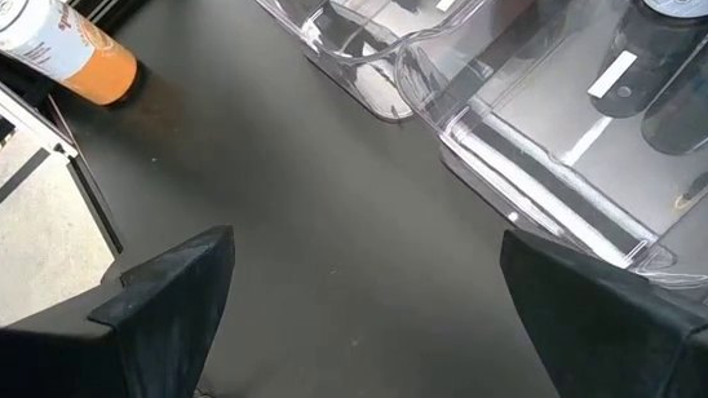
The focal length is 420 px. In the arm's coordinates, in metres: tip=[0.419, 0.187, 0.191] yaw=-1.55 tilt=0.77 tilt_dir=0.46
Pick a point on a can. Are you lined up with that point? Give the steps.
Can: at (34, 27)
Going straight down, the gripper lands at: (458, 280)
Error right in the image ≈ -0.305 m
Error up in the image ≈ 0.202 m
Image right, in the arm's axes = (cos(yaw), sin(yaw)) = (cos(-1.55), sin(-1.55)) = (0.021, -1.000)
Image up, in the arm's axes = (-sin(yaw), cos(yaw)) = (1.000, 0.021)
Move = error right · image right + error up · image up = -0.305 · (0.021, -1.000) + 0.202 · (1.000, 0.021) = (0.196, 0.309) m
Goal = tip + move = (0.419, 0.187) + (0.196, 0.309) = (0.615, 0.496) m
Distance to move = √(0.196² + 0.309²) = 0.366 m
Lined up (within 0.02 m)? 0.366 ≥ 0.02, so no
